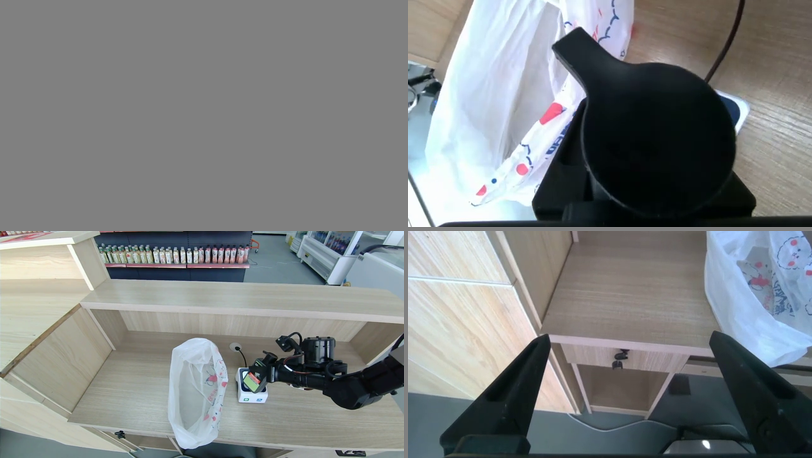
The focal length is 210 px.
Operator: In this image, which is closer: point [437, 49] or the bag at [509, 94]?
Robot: I'd say the bag at [509, 94].
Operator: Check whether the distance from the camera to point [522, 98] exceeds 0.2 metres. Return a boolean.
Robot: True
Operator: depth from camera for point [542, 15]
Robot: Somewhere near 0.314 metres.
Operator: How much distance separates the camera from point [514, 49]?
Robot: 0.311 metres.
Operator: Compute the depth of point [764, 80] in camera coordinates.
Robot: Roughly 0.194 metres.
